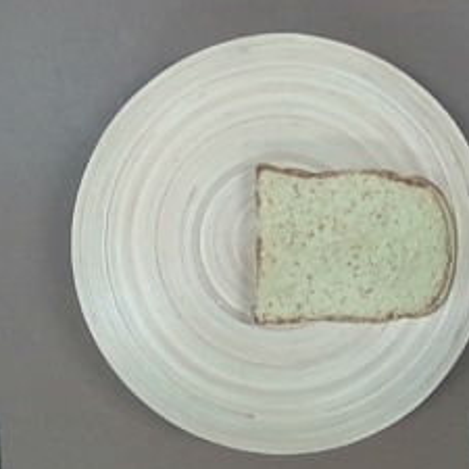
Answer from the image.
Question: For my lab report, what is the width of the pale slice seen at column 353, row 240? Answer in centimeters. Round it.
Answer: 14 cm

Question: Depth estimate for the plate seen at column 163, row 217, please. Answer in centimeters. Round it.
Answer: 60 cm

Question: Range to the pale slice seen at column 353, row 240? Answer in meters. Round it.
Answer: 0.58 m

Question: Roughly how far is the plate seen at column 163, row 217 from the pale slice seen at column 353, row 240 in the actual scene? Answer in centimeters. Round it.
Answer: 14 cm

